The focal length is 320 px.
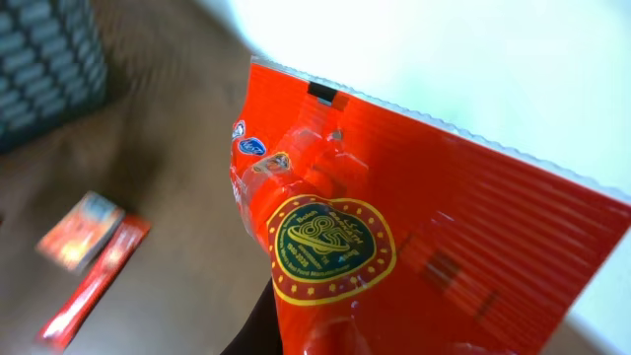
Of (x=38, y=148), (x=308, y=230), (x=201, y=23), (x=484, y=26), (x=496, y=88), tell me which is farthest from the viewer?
(x=201, y=23)

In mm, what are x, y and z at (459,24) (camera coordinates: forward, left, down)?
(354, -164, -169)

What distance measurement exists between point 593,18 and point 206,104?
0.498 metres

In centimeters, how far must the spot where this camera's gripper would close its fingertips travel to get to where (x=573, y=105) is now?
37.9

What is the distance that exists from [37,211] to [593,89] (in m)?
0.650

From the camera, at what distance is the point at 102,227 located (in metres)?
0.390

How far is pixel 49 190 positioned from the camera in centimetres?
42.0

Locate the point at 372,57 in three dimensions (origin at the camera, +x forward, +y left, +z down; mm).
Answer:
(457, -85, -169)

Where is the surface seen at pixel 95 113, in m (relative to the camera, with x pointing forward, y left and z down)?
(0.480, 0.329, -0.094)

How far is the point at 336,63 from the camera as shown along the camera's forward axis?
1.661 ft

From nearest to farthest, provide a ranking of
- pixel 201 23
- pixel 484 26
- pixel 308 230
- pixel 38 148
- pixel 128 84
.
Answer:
pixel 308 230
pixel 484 26
pixel 38 148
pixel 128 84
pixel 201 23

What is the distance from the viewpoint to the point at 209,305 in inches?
16.11

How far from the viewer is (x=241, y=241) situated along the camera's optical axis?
45.4 cm

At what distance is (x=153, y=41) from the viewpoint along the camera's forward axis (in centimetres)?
56.5

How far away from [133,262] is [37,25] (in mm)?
282

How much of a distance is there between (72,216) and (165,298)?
0.495 feet

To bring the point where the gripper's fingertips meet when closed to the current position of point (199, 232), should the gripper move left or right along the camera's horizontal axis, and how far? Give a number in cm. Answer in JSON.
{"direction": "left", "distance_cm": 15.7}

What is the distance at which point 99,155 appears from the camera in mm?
456

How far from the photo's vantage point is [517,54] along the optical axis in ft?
1.106

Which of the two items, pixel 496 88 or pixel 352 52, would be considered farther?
pixel 352 52

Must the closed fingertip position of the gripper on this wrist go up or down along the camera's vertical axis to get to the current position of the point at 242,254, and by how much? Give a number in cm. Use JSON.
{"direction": "down", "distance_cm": 7.5}

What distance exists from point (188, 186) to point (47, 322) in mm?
221

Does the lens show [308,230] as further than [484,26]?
No

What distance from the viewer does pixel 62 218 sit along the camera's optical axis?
0.410 meters

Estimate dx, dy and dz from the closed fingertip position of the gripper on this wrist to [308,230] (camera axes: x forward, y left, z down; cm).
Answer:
(-1.6, 0.1, -2.2)

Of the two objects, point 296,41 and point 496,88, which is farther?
point 296,41

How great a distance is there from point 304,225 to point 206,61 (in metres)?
0.575
